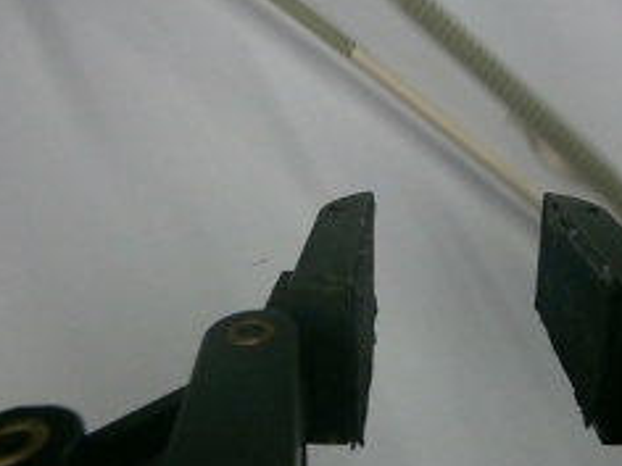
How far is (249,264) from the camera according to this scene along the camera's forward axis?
227 millimetres

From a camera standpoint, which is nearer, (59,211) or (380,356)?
(380,356)

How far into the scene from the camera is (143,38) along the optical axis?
9.61 inches

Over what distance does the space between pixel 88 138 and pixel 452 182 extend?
0.14 m

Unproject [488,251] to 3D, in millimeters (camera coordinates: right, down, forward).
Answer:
(68, 7, 213)

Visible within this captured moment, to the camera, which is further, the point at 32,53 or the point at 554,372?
the point at 32,53

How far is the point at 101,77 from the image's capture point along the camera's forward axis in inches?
9.64

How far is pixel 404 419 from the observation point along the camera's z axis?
0.21 m

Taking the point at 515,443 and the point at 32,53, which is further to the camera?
the point at 32,53

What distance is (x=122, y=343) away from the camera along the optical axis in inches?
9.12

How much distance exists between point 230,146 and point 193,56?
0.04 metres

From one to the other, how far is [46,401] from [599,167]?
0.749ft

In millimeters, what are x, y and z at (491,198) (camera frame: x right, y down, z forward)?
(70, -13, 214)

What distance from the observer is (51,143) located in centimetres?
24.5

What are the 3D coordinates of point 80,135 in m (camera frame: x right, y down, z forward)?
(-0.090, -0.039, 0.244)

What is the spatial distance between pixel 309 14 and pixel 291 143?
55mm

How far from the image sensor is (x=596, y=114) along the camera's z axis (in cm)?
21.1

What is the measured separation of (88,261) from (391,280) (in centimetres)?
11.7

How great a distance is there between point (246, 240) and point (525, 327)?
11.2 centimetres

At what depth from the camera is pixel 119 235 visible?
0.24 meters

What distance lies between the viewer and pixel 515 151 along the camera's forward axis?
0.21 m
